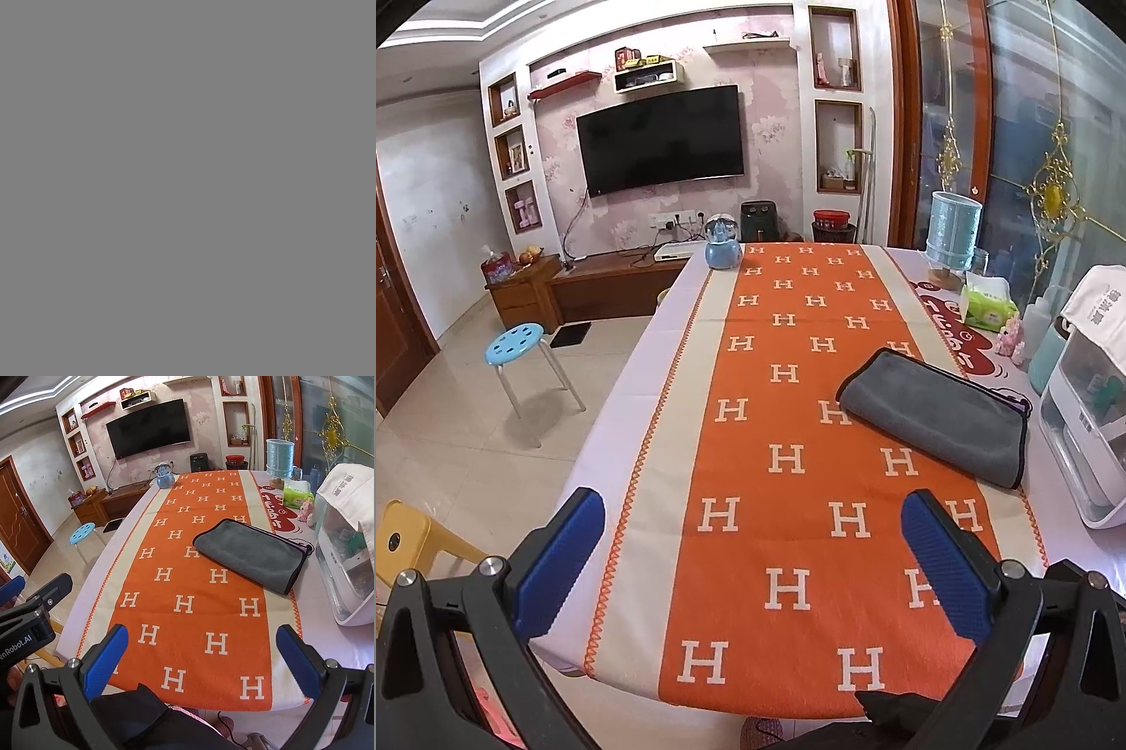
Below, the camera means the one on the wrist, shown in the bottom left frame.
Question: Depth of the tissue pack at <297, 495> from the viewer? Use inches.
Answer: roughly 22.1 in

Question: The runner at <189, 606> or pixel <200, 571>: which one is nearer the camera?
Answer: the runner at <189, 606>

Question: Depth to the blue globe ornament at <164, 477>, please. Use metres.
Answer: roughly 0.910 m

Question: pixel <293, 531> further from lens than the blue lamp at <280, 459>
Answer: no

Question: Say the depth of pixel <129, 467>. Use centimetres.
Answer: roughly 227.3 cm

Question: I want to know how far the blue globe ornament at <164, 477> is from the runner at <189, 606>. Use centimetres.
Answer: roughly 79.2 cm

